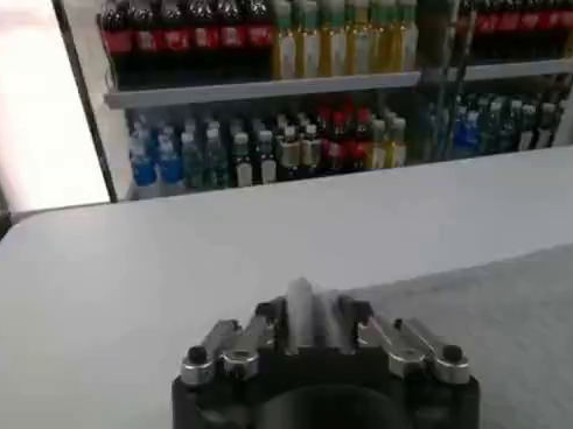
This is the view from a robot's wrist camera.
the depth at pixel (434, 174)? 35.2cm
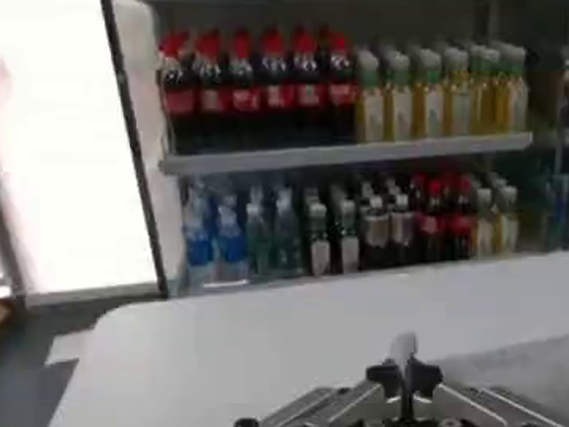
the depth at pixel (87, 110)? 178.0cm
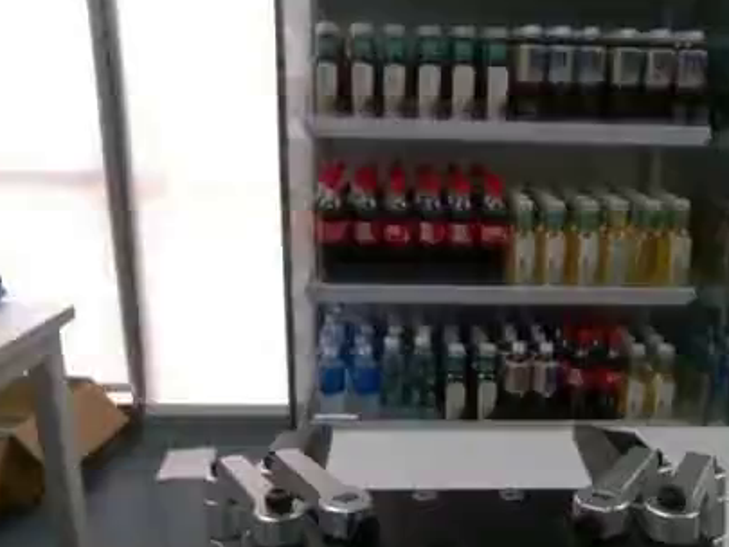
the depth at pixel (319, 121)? 127.1cm
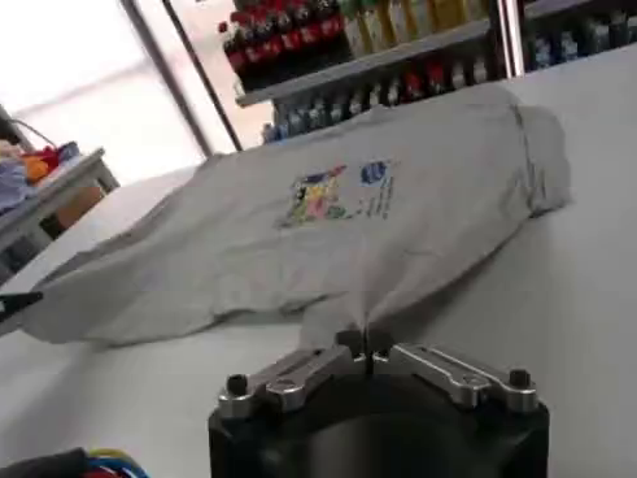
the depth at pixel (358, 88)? 163.8cm
